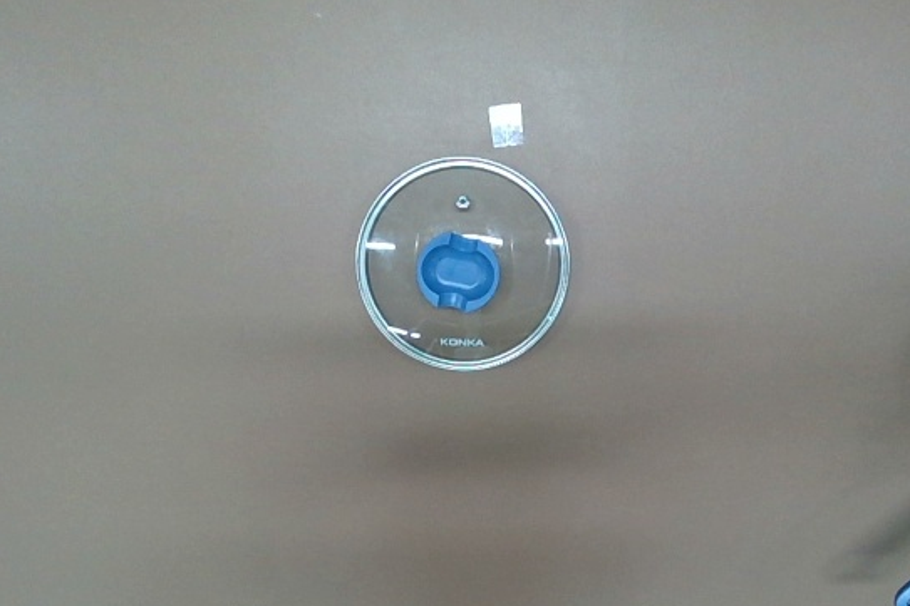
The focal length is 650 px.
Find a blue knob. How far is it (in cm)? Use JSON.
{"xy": [458, 273], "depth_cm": 48.3}
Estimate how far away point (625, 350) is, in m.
0.55
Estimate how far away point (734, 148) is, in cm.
50.3
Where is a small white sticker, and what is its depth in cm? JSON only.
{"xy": [506, 121], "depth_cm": 49.7}
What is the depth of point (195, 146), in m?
0.50
